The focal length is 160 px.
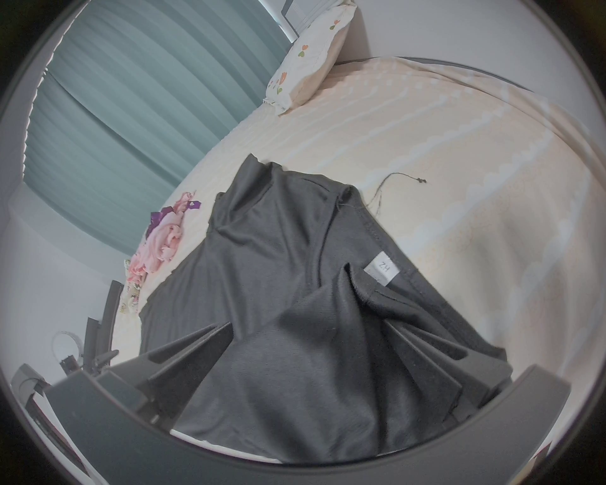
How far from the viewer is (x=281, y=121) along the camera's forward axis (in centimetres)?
38.9

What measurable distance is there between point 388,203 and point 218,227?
9.60 inches

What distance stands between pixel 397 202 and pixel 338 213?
53 millimetres

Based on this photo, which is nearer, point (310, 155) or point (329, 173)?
point (329, 173)

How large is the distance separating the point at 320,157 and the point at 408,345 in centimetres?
22.7

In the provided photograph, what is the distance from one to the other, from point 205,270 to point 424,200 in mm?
282

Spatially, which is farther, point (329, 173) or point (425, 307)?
point (329, 173)

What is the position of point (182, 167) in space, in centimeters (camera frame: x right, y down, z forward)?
(-112.5, -70.8, 124.7)

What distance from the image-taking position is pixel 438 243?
95mm

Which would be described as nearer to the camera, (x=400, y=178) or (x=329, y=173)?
(x=400, y=178)

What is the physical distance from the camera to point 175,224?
411mm

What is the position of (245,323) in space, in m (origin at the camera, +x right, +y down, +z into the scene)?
(-0.056, 0.079, 0.147)

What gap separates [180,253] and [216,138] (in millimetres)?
1321

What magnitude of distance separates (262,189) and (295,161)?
0.07 m

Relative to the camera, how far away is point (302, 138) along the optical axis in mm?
267

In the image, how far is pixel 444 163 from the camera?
0.12 metres

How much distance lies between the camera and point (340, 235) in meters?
0.14

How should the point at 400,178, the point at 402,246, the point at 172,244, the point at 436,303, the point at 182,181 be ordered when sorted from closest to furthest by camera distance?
the point at 436,303, the point at 402,246, the point at 400,178, the point at 172,244, the point at 182,181

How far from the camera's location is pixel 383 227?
0.12 m

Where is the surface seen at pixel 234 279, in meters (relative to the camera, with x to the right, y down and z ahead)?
(-0.080, 0.044, 0.183)

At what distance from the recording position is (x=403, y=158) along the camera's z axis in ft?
0.47

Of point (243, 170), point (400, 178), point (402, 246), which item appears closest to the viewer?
point (402, 246)

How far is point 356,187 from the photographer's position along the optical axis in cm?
15.5
